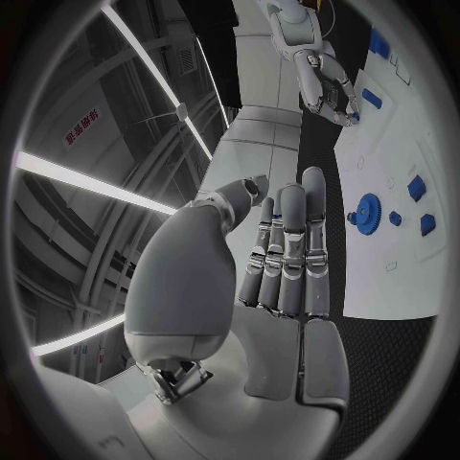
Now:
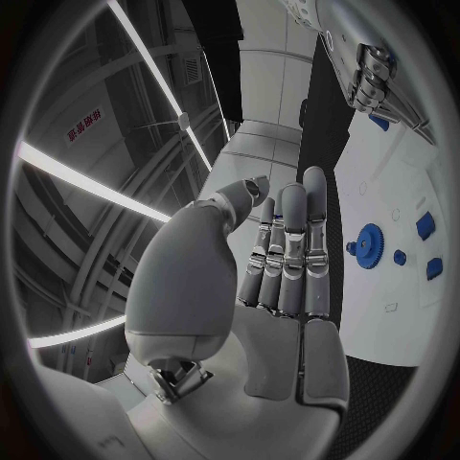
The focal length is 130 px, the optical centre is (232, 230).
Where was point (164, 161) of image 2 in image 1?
[164, 153]
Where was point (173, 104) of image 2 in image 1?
[170, 96]
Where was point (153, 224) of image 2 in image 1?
[157, 218]
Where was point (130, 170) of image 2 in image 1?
[131, 165]
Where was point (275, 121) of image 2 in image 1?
[274, 105]
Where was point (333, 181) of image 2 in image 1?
[334, 159]
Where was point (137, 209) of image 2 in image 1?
[140, 203]
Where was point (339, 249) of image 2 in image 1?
[341, 221]
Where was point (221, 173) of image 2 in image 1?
[222, 161]
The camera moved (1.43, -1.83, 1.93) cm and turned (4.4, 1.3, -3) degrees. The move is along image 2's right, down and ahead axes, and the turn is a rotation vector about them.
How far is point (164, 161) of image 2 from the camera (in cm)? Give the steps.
Same point in image 1: (164, 153)
Lens distortion: too large to triangulate
Depth by eye ≈ 189.7 cm
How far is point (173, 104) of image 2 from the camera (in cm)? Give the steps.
Same point in image 1: (170, 96)
Lens distortion: too large to triangulate
Depth by eye ≈ 135.7 cm
